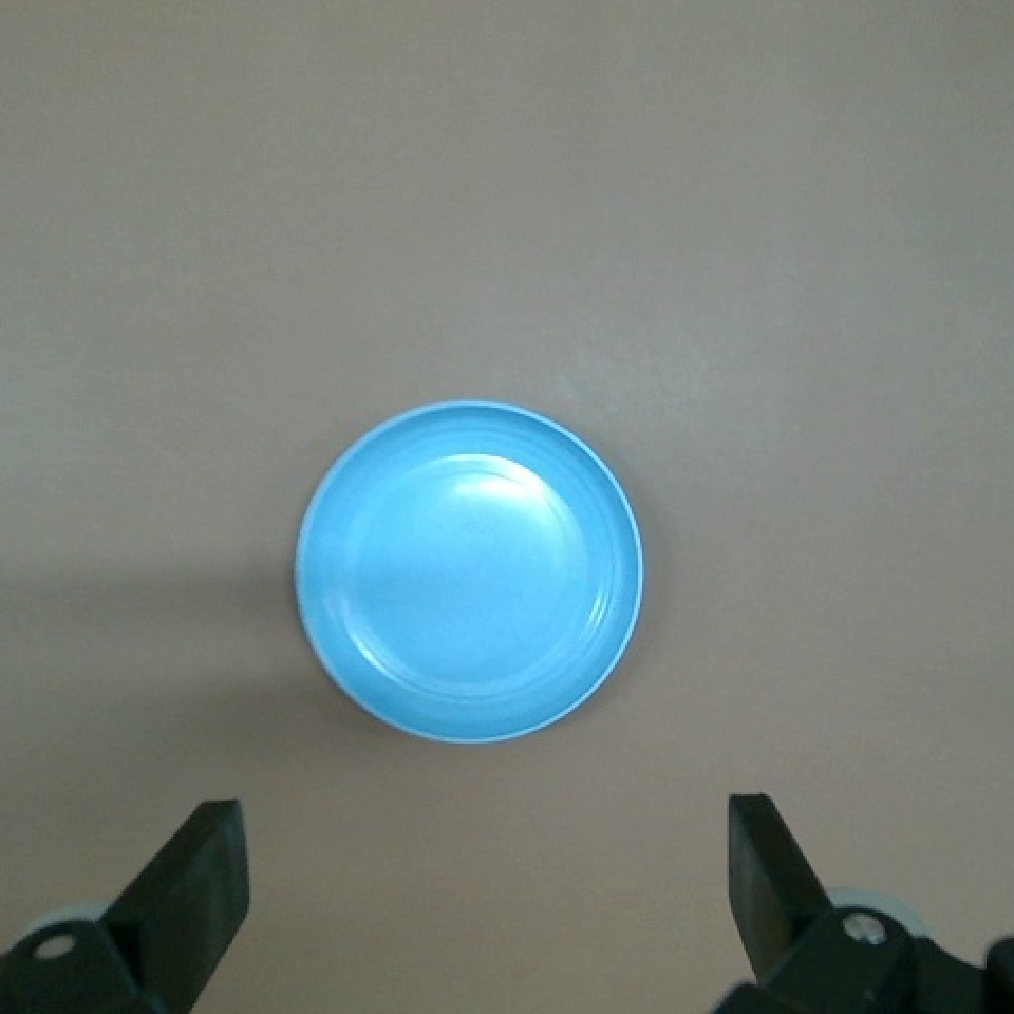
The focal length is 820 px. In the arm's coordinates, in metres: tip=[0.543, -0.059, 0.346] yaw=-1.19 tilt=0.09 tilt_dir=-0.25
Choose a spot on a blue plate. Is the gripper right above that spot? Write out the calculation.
Blue plate: pixel (470, 571)
Going straight down, the gripper lands at: (491, 586)
Gap right in the picture ≈ -0.013 m
Gap up in the picture ≈ 0.010 m
Picture right, in the arm's axes = (cos(yaw), sin(yaw)) = (cos(-1.19), sin(-1.19)) = (0.372, -0.928)
Picture up, in the arm's axes = (-sin(yaw), cos(yaw)) = (0.928, 0.372)
Move = gap right × picture right + gap up × picture up = -0.013 × (0.372, -0.928) + 0.010 × (0.928, 0.372) = (0.004, 0.016) m
New position = tip + move = (0.543, -0.059) + (0.004, 0.016) = (0.547, -0.043) m
Distance to move = √(0.004² + 0.016²) = 0.016 m
Lined up (within 0.02 m)? 0.016 < 0.02, so yes
